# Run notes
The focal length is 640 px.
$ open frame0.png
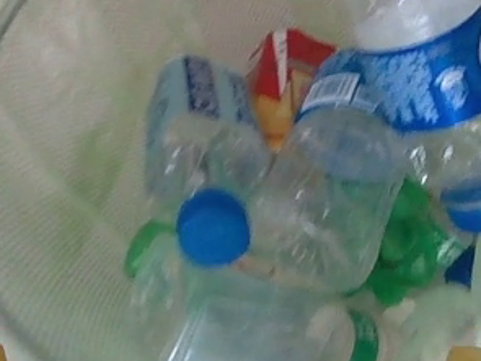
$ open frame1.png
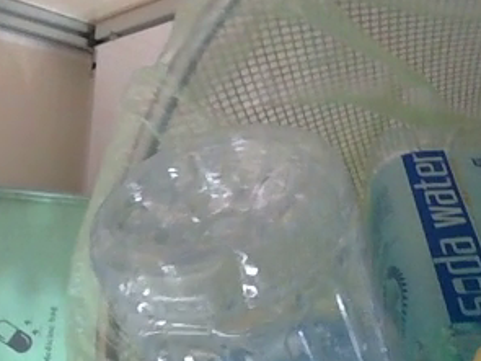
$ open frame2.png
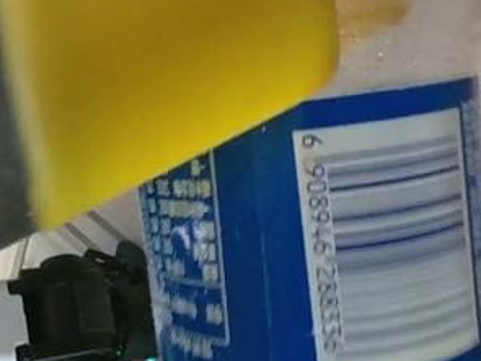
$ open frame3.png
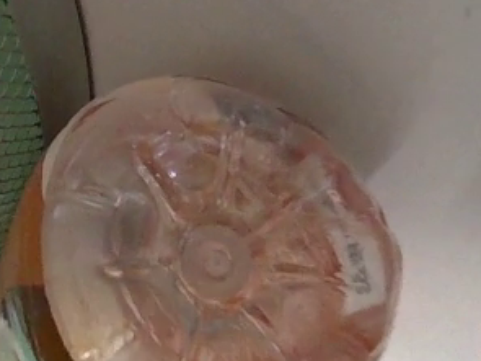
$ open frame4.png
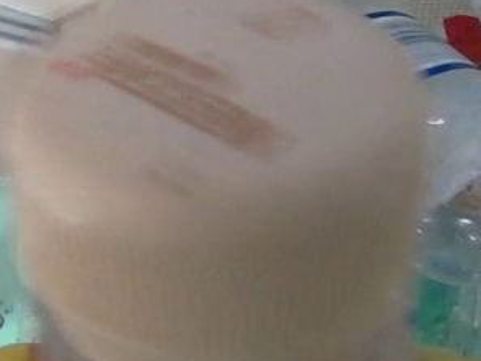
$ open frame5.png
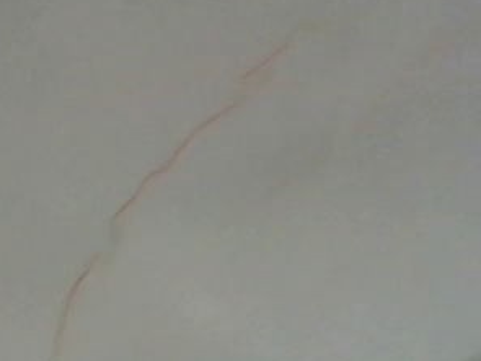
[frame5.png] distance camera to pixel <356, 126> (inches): 9.4
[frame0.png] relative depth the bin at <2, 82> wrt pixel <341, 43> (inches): -3.9
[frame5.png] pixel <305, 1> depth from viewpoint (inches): 10.1
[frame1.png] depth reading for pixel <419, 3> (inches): 8.0
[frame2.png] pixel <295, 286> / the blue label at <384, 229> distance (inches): 0.5
